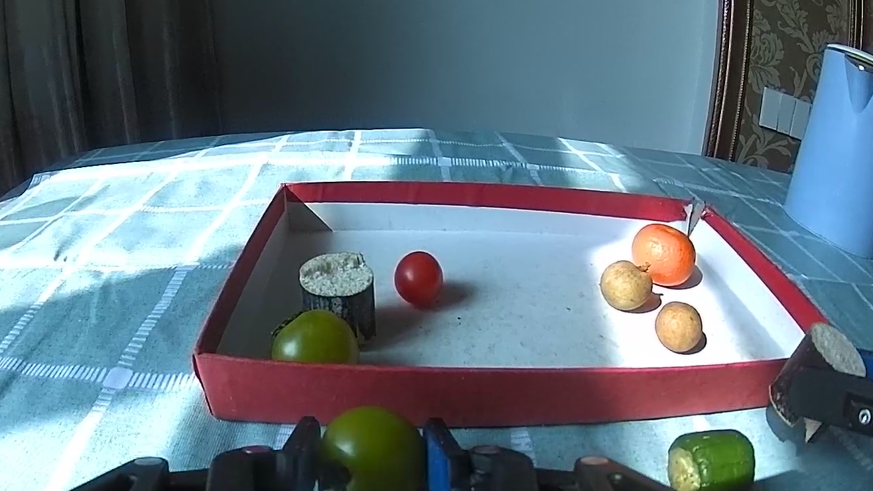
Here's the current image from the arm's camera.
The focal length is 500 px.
For the red tray at [521, 340] to get to the green tomato at [378, 445], it must be dragged across the image to the left.
The position of the red cherry tomato at [418, 275], relative to the green tomato at [378, 445] in the camera's left/right, up/down and forward/back directions, is 0.8 inches to the right, 2.1 inches up and 4.5 inches forward.
Along the camera's depth axis, the green tomato at [378, 445] relative to the red tray at [521, 340] is closer.
Sliding the green tomato at [378, 445] over to the red tray at [521, 340] would move it in the image in this vertical direction: up.
